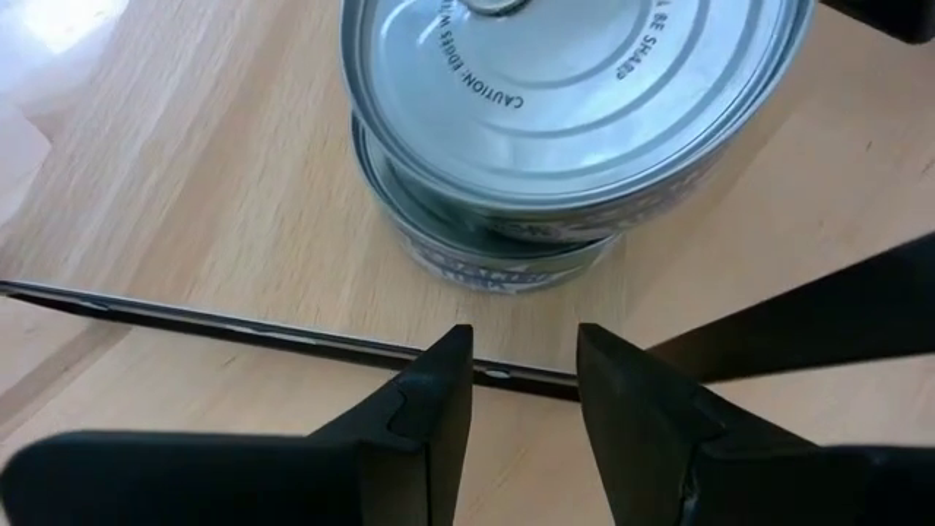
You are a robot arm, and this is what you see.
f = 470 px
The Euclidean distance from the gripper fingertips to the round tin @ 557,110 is 0.053 metres.
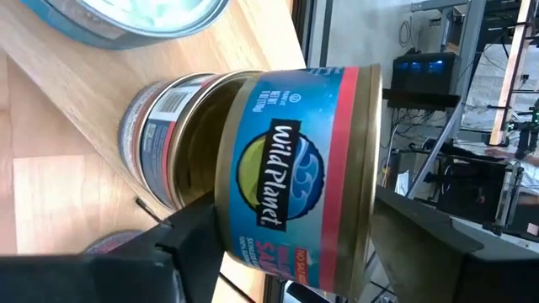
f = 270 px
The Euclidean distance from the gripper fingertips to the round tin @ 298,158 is 0.035 metres.
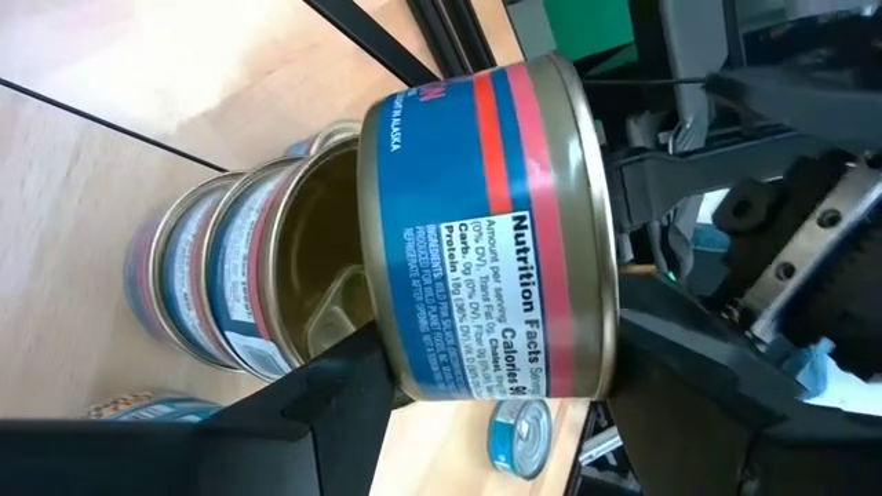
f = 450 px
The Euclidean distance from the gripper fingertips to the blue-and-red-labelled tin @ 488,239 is 0.036 metres.
